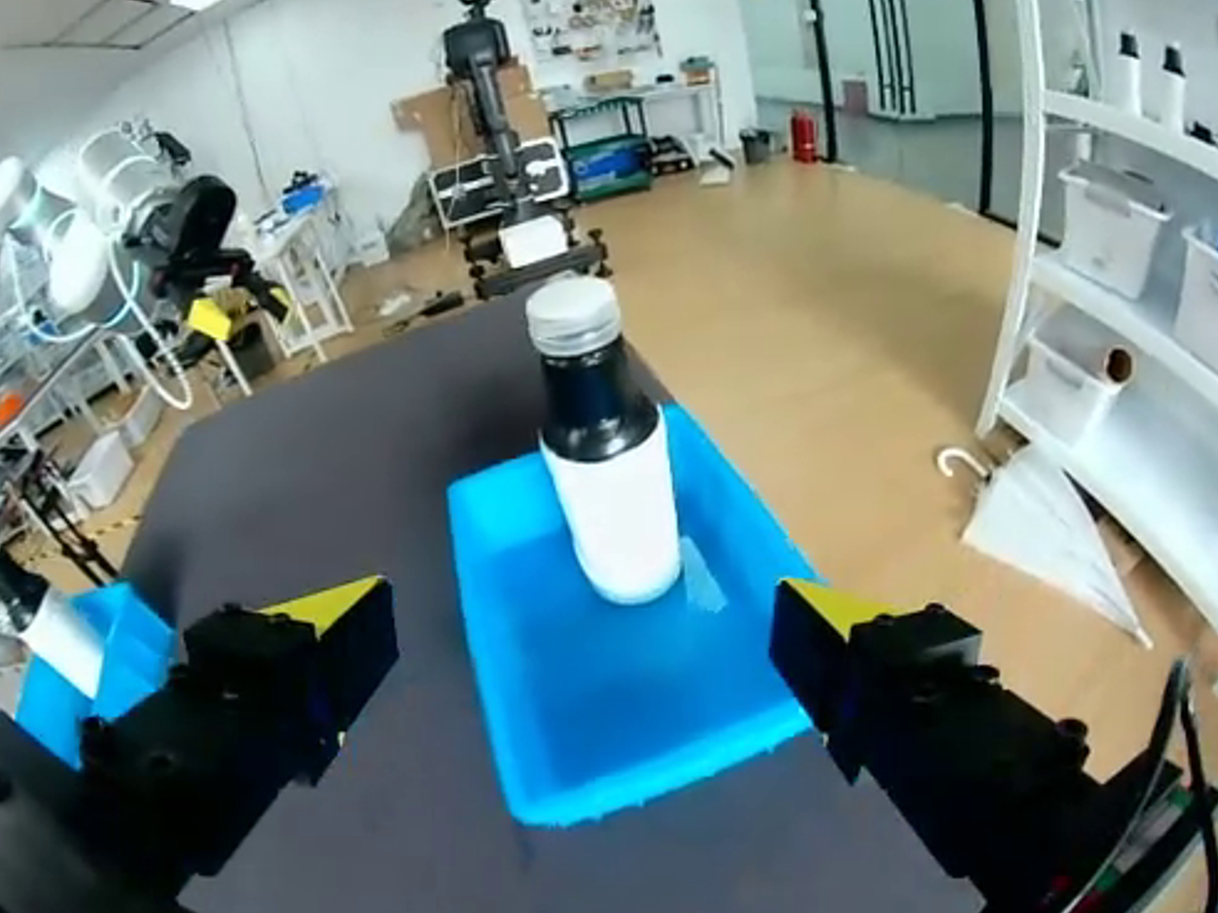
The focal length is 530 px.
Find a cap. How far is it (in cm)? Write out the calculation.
Location: (571, 313)
Endpoints: (530, 328), (616, 303)
Apparent size = √((616 - 530)² + (328 - 303)²) = 90 px
Real size ≈ 3.8 cm
Depth = focal length × real size / apparent size = 530 × 3.8 / 90 = 22.4 cm
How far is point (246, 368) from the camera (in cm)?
240.0
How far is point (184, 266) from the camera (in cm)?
35.7
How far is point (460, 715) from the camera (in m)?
0.276
